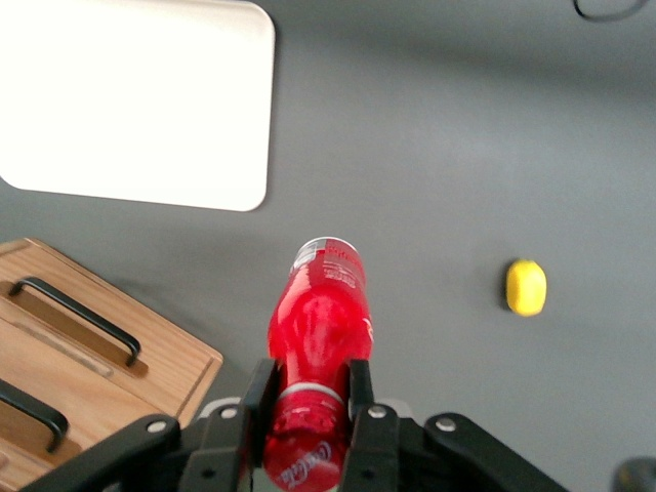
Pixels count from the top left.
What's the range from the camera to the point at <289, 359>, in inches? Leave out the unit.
5.9
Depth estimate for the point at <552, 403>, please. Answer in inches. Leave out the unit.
25.5
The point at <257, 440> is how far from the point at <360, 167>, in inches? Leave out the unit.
18.3
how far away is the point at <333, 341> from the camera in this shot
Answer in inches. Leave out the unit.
6.2
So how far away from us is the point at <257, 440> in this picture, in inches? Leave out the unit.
4.8
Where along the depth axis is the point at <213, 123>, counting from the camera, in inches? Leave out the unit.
21.0
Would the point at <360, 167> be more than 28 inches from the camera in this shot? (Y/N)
N
